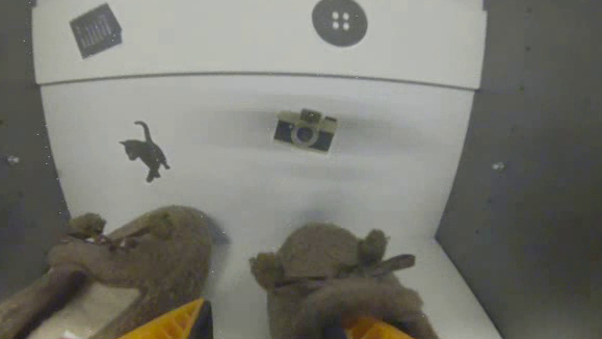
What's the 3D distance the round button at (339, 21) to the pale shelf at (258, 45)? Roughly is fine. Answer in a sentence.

The vector from the round button at (339, 21) to the pale shelf at (258, 45) has a length of 2 inches.

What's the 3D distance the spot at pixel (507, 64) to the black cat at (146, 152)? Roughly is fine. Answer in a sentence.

The vector from the spot at pixel (507, 64) to the black cat at (146, 152) has a length of 11 inches.

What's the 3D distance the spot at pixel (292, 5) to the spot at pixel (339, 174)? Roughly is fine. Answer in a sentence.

The vector from the spot at pixel (292, 5) to the spot at pixel (339, 174) has a length of 6 inches.

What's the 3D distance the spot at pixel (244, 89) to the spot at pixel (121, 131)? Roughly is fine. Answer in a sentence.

The vector from the spot at pixel (244, 89) to the spot at pixel (121, 131) has a length of 4 inches.

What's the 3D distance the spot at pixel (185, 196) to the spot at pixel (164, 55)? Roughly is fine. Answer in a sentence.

The vector from the spot at pixel (185, 196) to the spot at pixel (164, 55) has a length of 5 inches.

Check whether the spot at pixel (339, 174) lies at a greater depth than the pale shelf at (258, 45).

Yes.

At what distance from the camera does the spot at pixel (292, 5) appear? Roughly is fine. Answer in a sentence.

The distance between the lens and the spot at pixel (292, 5) is 8 inches.

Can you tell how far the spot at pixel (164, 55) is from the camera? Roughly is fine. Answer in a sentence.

The camera is separated from the spot at pixel (164, 55) by 8 inches.

